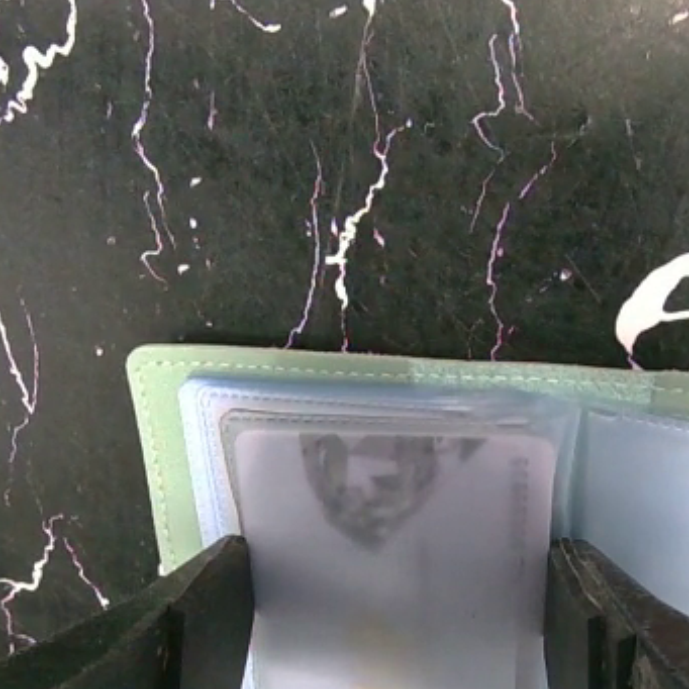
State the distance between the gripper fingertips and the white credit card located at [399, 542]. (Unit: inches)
0.4 inches
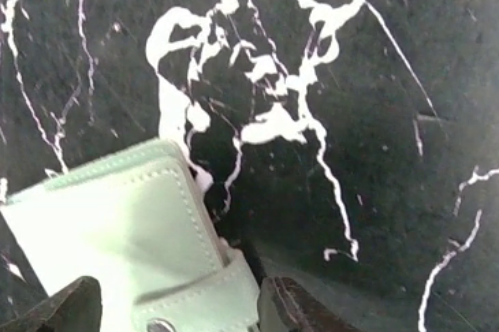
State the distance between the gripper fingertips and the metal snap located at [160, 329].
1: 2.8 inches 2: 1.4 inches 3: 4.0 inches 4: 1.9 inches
2: 1.4 inches
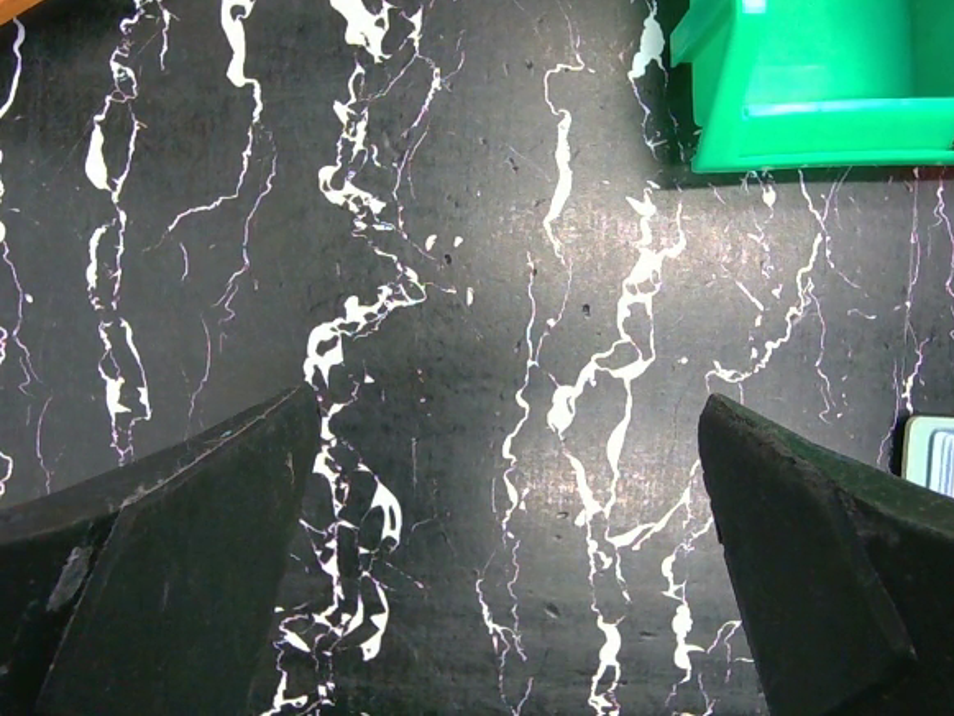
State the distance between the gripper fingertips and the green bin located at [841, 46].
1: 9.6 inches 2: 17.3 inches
1: 9.6 inches
